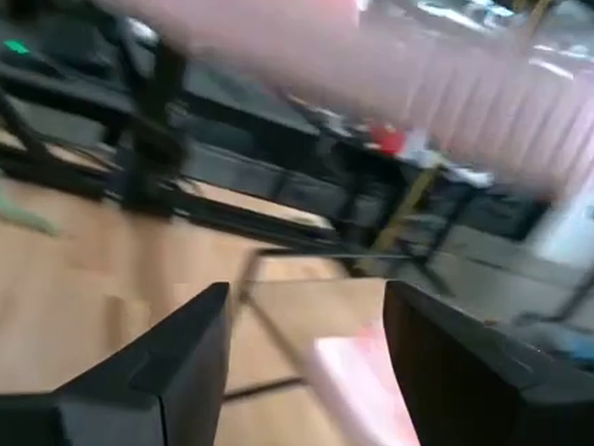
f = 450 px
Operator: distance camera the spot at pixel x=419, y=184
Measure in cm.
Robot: About 317.7 cm from the camera.
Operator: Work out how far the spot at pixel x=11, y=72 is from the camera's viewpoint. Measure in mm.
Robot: Somewhere near 810 mm.
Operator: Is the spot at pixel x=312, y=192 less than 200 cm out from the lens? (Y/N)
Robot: N.
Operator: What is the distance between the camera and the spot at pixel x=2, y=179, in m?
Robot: The spot at pixel x=2, y=179 sits about 0.606 m away.
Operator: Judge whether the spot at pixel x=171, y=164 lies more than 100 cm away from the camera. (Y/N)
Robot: N.
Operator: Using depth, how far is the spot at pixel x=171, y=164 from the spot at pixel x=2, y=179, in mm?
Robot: Looks like 236 mm.
